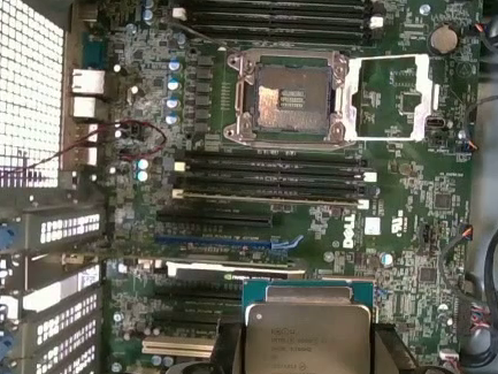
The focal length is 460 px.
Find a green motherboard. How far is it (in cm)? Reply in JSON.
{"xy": [308, 155], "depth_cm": 35.6}
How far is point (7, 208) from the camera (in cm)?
26.2
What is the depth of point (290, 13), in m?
0.35
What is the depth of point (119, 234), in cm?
36.4
